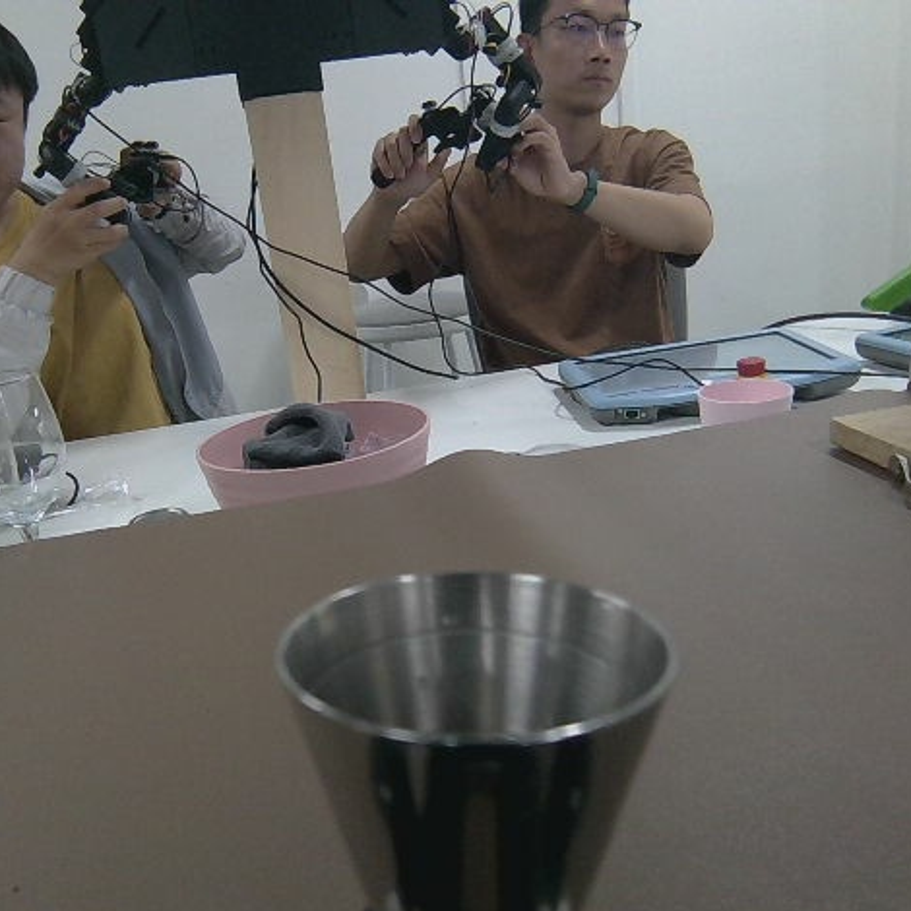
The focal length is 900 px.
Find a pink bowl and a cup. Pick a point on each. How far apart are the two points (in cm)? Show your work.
Pink bowl: at (216, 454), depth ≈ 76.2 cm
Cup: at (741, 398), depth ≈ 77.8 cm
Offset across the image ≈ 45.3 cm
Depth offset = 77.8 - 76.2 = 1.6 cm
Straight-line distance = sqrt(offset across the image^2 + depth offset^2) = sqrt(45.3^2 + 1.6^2) = 45.3 cm
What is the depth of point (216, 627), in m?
0.43
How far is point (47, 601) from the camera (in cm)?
48.0
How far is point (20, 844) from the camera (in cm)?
29.8
